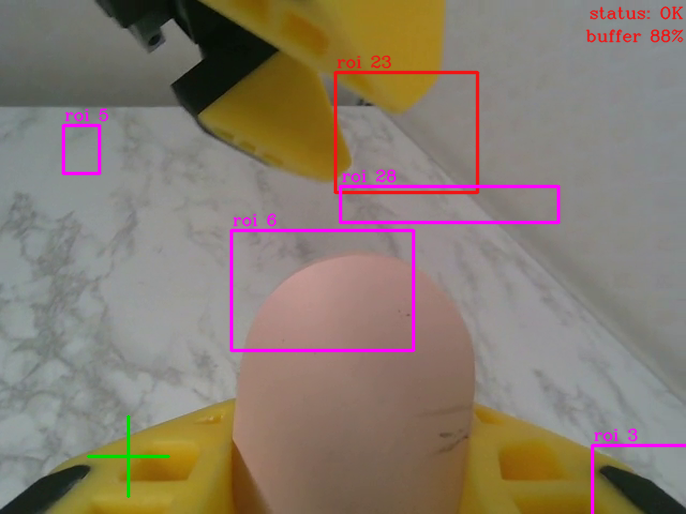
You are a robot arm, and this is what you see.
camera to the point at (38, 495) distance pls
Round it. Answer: The depth is 6cm.
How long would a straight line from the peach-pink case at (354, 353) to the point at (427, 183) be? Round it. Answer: Best guess: 64cm.
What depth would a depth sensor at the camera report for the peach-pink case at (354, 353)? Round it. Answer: It's 7cm away.
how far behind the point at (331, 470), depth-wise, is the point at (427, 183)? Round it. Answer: The gap is 62cm.
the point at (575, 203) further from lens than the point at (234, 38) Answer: Yes
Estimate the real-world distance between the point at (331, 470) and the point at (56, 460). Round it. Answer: Close to 30cm.
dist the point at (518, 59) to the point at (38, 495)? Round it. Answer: About 71cm, straight-line.
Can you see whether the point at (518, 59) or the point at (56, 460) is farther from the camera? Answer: The point at (518, 59) sits farther back.
